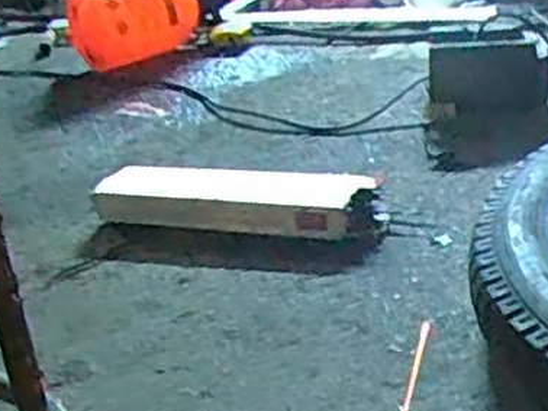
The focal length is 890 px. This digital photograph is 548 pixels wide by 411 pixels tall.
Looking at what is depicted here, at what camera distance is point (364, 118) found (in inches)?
46.68

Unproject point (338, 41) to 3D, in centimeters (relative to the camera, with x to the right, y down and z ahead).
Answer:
(10.9, -27.6, 150.2)

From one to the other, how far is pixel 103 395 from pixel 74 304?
17.1cm

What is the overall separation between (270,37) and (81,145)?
17.31 inches

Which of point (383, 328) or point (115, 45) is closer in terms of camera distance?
point (383, 328)

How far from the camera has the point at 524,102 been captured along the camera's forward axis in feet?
3.752

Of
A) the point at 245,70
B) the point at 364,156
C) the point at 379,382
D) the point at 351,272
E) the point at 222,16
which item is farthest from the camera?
the point at 222,16

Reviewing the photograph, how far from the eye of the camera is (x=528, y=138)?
1.136 meters

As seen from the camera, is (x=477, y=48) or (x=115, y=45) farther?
(x=115, y=45)

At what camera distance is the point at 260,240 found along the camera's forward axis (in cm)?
95.1

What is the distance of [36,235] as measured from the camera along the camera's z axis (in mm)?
1046

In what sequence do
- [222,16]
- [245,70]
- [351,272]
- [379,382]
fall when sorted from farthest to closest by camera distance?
[222,16]
[245,70]
[351,272]
[379,382]

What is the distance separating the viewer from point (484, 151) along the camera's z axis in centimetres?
109.9

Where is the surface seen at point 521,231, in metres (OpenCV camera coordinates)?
(0.200, 0.021, 0.706)

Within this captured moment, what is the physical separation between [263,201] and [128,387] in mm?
271

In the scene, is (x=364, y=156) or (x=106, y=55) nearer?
(x=364, y=156)

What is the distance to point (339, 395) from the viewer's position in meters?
0.708

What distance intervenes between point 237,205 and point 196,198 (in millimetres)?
48

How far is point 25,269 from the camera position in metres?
0.977

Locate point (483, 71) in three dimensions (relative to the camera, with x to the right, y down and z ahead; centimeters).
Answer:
(27.2, -17.4, 114.5)

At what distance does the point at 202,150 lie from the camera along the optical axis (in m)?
1.226

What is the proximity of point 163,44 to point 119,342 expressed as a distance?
0.842 m

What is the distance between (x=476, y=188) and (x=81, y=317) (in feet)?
1.440
